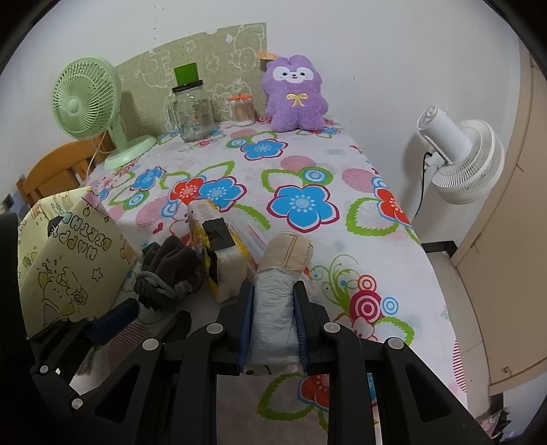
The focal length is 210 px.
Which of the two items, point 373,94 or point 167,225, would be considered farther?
point 373,94

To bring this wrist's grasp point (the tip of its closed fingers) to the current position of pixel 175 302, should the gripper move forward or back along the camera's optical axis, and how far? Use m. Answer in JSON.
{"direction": "forward", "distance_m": 0.035}

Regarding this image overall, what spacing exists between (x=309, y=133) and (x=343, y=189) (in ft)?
0.71

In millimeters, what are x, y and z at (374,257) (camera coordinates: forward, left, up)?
(181, -96, -21)

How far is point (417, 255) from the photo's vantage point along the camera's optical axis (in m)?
0.18

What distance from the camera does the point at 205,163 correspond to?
0.34 meters

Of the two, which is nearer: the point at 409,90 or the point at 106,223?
the point at 106,223

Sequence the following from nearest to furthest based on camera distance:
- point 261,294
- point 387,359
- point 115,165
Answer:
1. point 387,359
2. point 261,294
3. point 115,165

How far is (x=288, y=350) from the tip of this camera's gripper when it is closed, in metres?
0.05

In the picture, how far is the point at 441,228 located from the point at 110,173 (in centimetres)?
138.3

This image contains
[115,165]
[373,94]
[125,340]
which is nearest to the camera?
[125,340]

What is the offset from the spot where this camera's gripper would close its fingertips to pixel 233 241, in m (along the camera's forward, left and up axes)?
(0.015, 0.027, 0.032)

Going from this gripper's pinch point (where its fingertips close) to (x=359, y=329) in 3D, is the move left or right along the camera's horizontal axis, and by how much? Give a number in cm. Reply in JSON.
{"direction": "right", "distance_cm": 6.5}

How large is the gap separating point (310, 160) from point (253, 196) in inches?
4.73

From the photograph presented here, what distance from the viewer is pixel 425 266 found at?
6.55 inches

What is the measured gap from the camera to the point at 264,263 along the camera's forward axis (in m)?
0.12

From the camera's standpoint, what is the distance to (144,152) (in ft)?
1.46

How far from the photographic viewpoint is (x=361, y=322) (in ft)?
0.46

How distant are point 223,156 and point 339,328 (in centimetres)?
34.4

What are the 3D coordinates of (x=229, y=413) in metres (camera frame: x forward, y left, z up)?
(0.102, 0.029, -0.120)

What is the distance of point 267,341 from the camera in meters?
0.09

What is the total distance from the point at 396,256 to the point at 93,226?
0.28m

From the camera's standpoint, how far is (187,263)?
0.507 feet

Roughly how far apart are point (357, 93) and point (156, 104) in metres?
0.58

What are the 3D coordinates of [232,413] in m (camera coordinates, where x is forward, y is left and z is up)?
(0.102, 0.026, -0.120)

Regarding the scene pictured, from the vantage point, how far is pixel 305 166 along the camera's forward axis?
301mm

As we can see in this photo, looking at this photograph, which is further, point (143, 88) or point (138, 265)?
point (143, 88)
